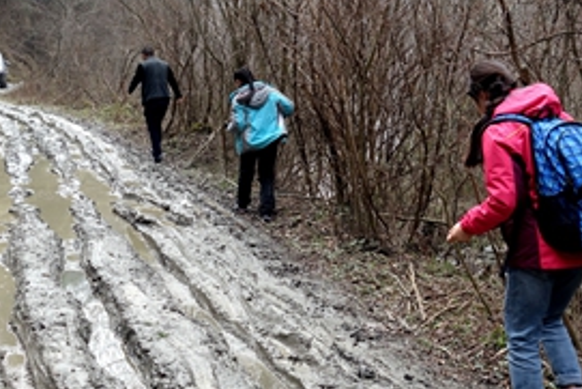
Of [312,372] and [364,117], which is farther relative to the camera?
[364,117]

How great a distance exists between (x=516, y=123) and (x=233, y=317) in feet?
9.10

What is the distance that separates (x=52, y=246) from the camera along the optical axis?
277 inches

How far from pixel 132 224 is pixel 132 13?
12075mm

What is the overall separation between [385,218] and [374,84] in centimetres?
136

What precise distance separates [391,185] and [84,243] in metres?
3.11

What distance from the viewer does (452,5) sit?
7374 mm

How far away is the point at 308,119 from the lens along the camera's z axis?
935 centimetres

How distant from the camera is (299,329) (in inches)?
217

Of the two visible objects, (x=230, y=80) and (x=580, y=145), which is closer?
(x=580, y=145)

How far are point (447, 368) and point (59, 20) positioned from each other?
35.4m

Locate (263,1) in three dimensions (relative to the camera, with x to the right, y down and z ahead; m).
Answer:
(-0.34, -2.40, 9.63)

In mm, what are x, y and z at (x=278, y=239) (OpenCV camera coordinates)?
(-134, 476, 8226)

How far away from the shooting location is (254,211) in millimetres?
9406

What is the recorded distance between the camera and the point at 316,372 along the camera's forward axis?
4783 millimetres

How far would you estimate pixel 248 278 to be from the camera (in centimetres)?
662

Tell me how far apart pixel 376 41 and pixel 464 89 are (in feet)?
3.11

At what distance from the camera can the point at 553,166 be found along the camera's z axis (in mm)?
3524

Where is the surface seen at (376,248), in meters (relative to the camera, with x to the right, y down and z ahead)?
(0.87, 0.54, 7.79)

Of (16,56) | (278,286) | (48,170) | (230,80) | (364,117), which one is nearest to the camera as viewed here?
(278,286)

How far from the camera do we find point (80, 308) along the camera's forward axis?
18.2 ft

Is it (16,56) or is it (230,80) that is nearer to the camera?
(230,80)

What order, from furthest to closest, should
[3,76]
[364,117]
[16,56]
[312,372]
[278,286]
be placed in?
1. [16,56]
2. [3,76]
3. [364,117]
4. [278,286]
5. [312,372]
